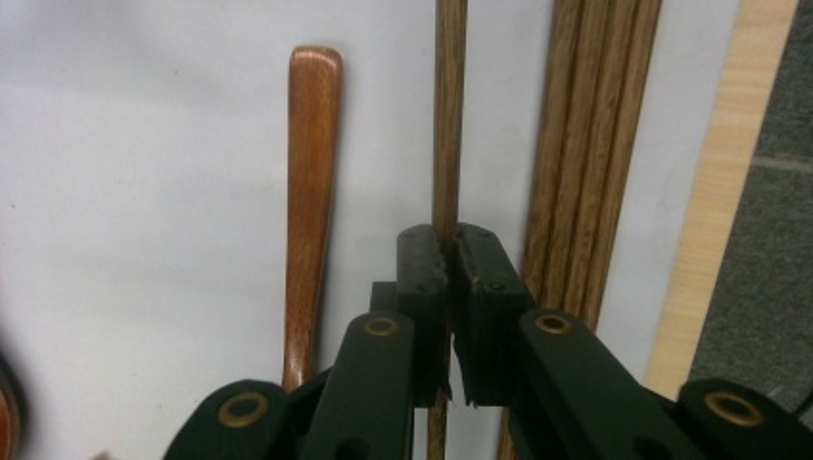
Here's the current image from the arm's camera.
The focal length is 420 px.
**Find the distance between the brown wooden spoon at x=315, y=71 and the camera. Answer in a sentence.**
The camera is separated from the brown wooden spoon at x=315, y=71 by 12.2 cm.

